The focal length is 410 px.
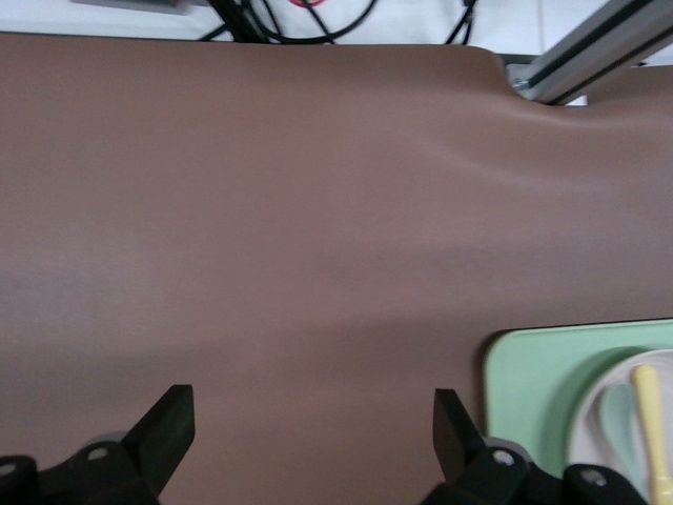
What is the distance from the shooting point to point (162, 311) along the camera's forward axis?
334 mm

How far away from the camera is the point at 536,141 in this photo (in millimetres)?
393

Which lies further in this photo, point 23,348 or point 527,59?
point 527,59

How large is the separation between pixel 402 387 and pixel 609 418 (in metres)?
0.192

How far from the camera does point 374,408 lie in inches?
14.01

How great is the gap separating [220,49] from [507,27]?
287 mm

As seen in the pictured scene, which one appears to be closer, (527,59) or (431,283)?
(431,283)

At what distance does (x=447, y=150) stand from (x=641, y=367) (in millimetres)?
267

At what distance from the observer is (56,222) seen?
325 mm

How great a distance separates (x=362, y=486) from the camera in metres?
0.351

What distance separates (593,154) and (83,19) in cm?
48.7

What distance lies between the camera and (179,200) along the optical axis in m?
0.341

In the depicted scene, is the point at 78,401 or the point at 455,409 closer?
the point at 455,409

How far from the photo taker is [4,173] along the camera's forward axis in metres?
0.321

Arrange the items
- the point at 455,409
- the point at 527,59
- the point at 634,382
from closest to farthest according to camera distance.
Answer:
the point at 455,409 < the point at 634,382 < the point at 527,59

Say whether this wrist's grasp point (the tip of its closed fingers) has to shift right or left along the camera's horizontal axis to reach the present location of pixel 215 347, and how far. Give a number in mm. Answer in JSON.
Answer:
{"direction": "left", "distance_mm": 93}

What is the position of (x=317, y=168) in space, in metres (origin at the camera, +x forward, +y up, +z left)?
(0.360, 0.078, 0.020)

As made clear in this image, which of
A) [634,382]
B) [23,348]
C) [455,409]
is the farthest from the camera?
[634,382]

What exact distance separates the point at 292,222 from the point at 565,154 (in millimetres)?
275

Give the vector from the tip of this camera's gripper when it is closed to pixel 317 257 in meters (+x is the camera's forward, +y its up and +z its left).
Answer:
(0.191, 0.062, 0.009)

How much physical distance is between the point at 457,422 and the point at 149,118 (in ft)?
1.102

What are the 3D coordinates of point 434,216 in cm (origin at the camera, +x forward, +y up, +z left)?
(37.4, 3.7, -8.7)

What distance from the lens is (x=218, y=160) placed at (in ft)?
1.139

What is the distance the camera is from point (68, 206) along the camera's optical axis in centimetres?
32.7

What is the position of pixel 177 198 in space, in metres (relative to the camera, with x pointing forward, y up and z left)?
(0.340, 0.049, 0.136)

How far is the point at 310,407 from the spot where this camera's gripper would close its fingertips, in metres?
0.196

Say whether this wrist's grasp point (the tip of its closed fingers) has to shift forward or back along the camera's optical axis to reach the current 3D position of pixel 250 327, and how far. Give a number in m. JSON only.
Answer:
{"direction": "forward", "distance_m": 0.179}
